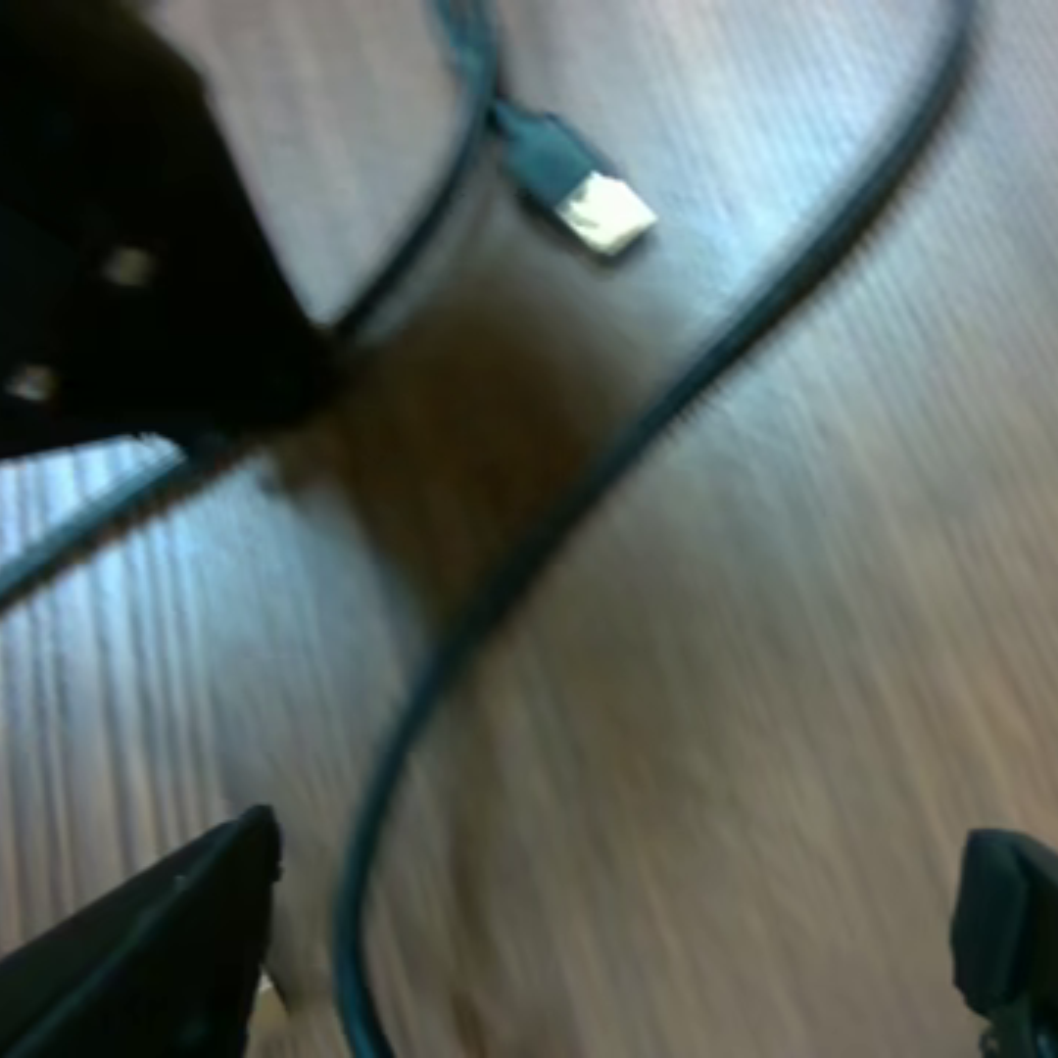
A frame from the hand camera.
To grasp the black USB plug, the gripper must open about 1.6 centimeters.
